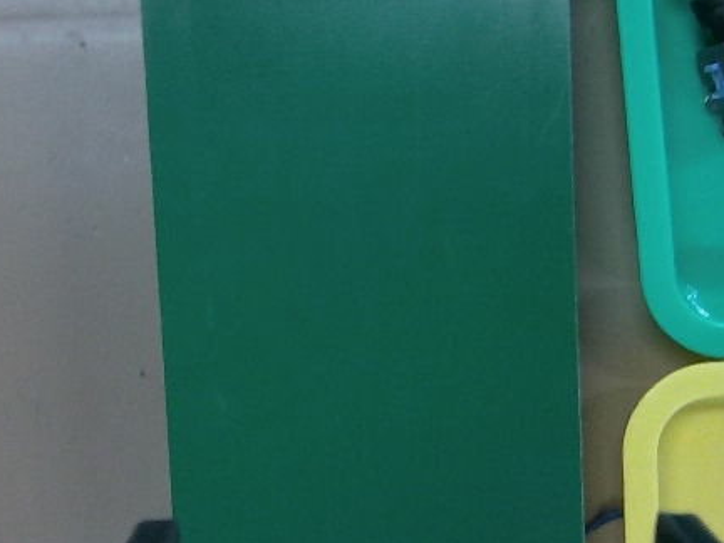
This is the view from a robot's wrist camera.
Seen from the camera, point (x=426, y=317) lies at a depth of 27.8 centimeters.
From the camera's viewpoint, the closer of point (x=396, y=458) and point (x=624, y=413) is point (x=396, y=458).
From the viewpoint of this photo, point (x=629, y=463) is 32.6 centimeters away.
Seen from the camera, point (x=659, y=305) lies at a depth of 32.0 centimeters.
